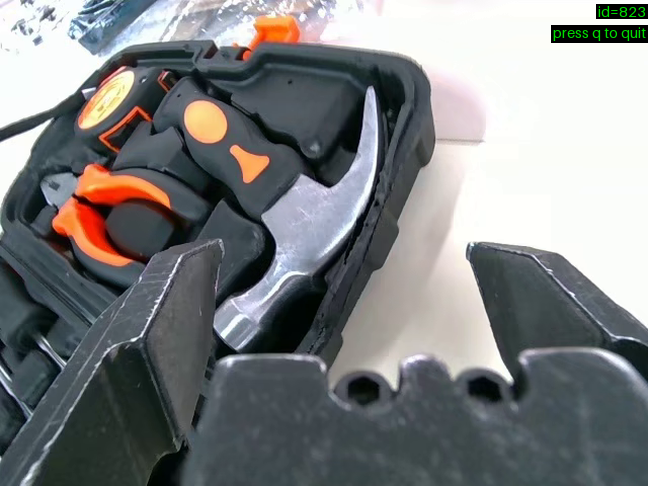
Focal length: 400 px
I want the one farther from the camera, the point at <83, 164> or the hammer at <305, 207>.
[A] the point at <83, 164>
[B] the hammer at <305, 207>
[A] the point at <83, 164>
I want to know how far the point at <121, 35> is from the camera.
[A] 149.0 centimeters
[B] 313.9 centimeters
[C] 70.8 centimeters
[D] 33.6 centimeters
[D] 33.6 centimeters
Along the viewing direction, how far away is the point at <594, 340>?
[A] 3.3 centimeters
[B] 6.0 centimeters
[B] 6.0 centimeters
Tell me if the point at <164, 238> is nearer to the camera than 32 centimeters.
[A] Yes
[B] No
[A] Yes
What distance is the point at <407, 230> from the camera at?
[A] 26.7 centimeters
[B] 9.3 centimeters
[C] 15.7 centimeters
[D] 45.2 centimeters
[C] 15.7 centimeters
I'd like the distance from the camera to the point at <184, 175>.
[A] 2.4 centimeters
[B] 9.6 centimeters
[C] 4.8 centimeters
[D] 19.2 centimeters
[D] 19.2 centimeters
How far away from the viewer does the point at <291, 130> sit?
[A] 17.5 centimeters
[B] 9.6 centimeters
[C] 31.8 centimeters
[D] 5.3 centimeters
[A] 17.5 centimeters
